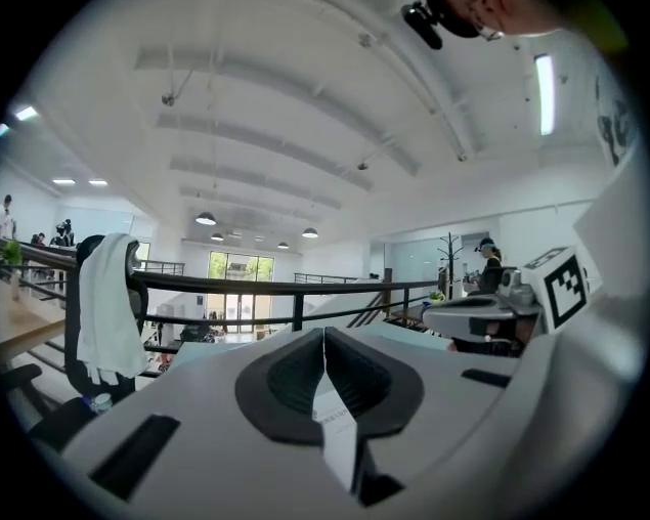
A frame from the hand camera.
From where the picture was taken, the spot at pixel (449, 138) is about 1.84 metres away.
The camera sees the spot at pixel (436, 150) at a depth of 2.41 metres.
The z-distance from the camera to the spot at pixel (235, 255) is 5.86 metres.
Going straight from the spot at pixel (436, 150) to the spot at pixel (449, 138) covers 0.60 metres.
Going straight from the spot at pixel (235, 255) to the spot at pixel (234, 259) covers 0.18 metres.
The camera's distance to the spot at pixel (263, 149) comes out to 2.94 metres.
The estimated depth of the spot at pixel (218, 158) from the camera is 2.99 metres.
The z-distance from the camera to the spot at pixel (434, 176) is 3.03 metres.
